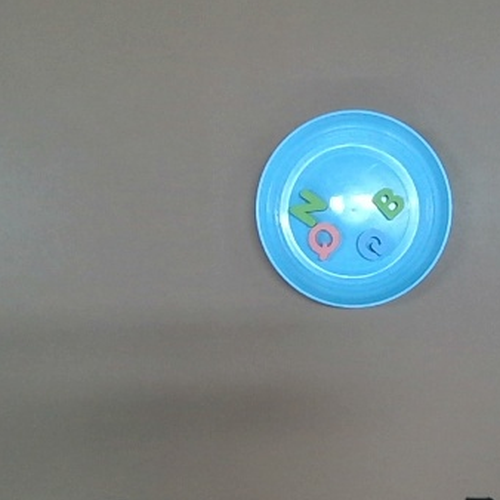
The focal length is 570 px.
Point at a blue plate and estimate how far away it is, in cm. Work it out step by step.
Pixel: (354, 194)
Edges: (256, 209), (451, 209)
Size in the image = 451 - 256 = 195 px
Actual size ≈ 19.7 cm
Distance = focal length × actual size / size in the image = 570 × 19.7 / 195 = 57.6 cm
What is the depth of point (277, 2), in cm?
58.4
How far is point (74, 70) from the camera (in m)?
0.595
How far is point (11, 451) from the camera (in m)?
0.635
